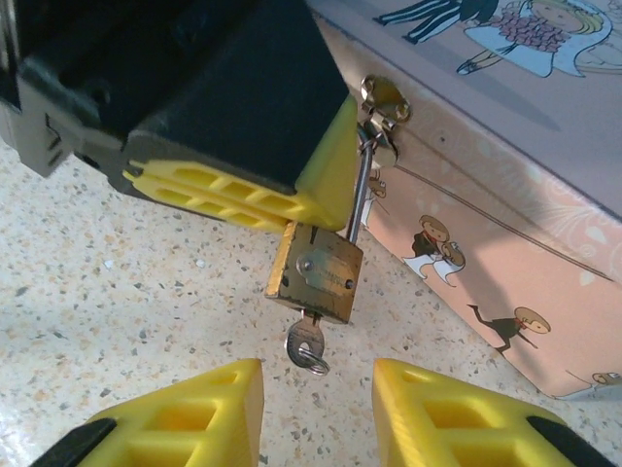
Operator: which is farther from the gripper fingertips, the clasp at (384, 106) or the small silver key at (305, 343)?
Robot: clasp
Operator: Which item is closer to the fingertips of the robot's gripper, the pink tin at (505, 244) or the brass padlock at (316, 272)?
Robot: brass padlock
